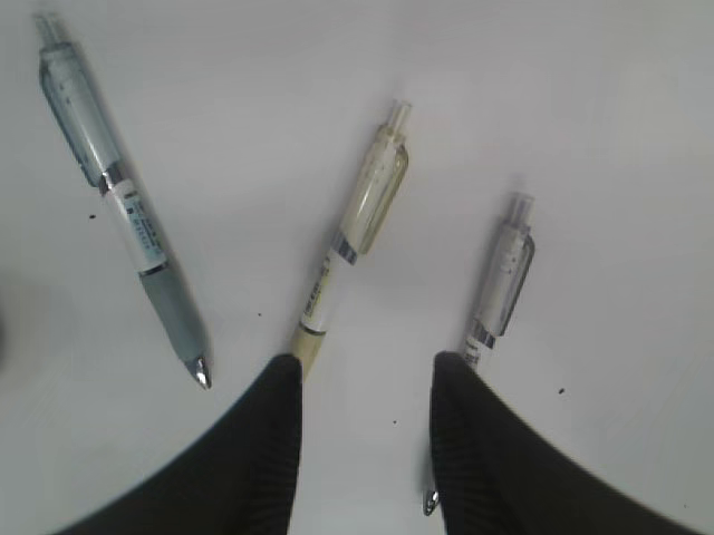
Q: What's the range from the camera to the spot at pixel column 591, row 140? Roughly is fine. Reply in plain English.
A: From the lens, the spot at pixel column 591, row 140 is about 8 inches away.
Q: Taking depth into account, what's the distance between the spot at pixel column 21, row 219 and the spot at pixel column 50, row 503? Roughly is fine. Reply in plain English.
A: In the real scene, the spot at pixel column 21, row 219 and the spot at pixel column 50, row 503 are separated by 5 inches, point to point.
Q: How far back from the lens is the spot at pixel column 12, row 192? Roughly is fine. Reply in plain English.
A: From where the picture was taken, the spot at pixel column 12, row 192 is about 8 inches away.
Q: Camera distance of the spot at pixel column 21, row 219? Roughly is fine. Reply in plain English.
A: The camera is separated from the spot at pixel column 21, row 219 by 8 inches.
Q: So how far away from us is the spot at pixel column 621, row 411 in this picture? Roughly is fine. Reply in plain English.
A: Looking through the camera, the spot at pixel column 621, row 411 is about 10 inches away.
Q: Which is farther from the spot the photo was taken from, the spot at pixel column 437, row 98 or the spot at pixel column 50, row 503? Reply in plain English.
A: Between the spot at pixel column 437, row 98 and the spot at pixel column 50, row 503, the one lying at greater depth is the spot at pixel column 50, row 503.
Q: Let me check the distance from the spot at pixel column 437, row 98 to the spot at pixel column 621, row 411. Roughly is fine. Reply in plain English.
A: The 3D distance between the spot at pixel column 437, row 98 and the spot at pixel column 621, row 411 comes to 6 inches.
